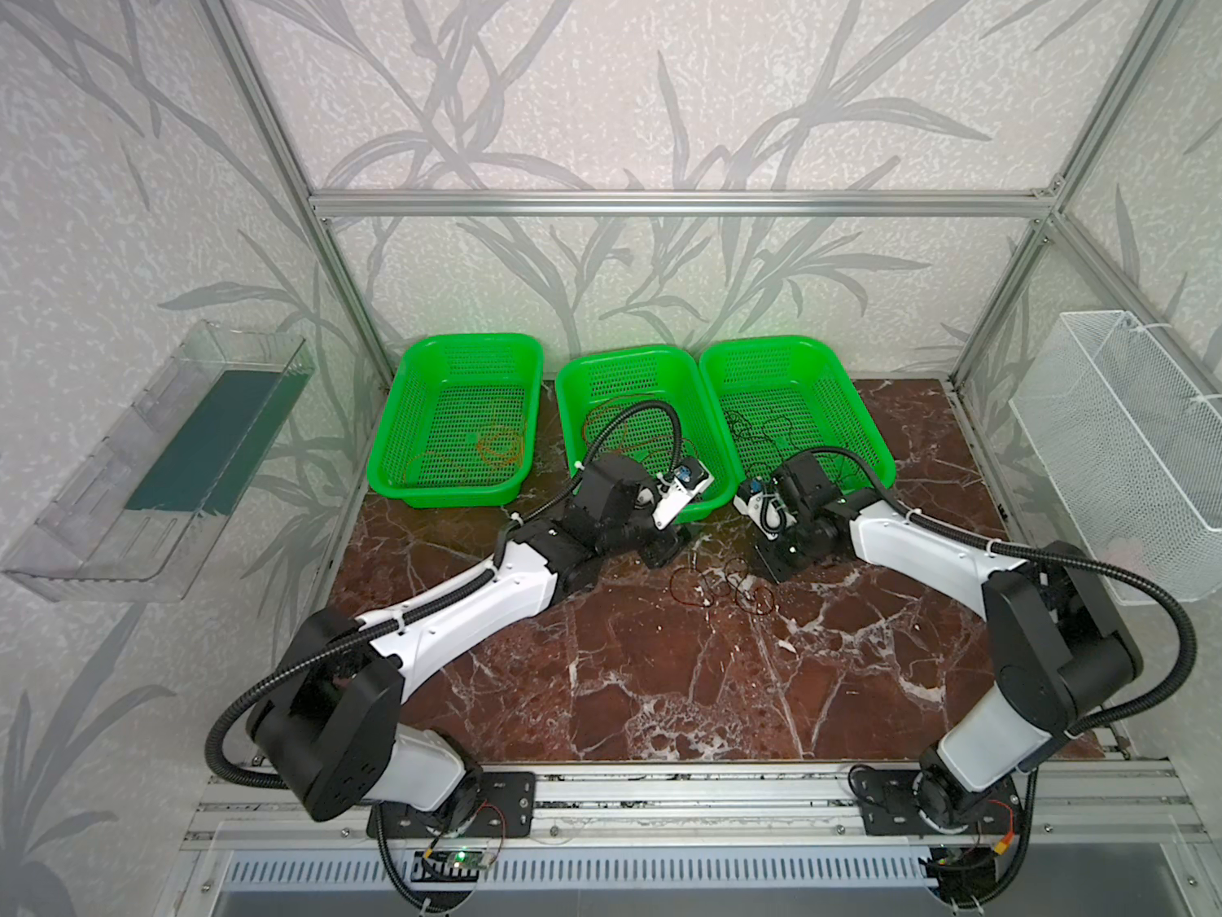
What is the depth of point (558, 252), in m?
1.063
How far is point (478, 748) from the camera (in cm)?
79.9
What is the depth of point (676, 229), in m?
1.031
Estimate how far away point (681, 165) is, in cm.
94.4
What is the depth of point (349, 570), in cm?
96.7
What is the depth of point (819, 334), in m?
1.209
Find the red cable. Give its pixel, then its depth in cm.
(585, 425), 115.9 cm
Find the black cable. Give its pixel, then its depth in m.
(751, 427), 1.142 m
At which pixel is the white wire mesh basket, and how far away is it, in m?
(1189, 515), 0.615 m
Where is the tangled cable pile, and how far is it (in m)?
(721, 586), 0.950 m
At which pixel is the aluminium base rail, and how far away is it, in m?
(1168, 803), 0.770 m
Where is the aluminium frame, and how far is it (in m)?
(1047, 205), 0.965 m
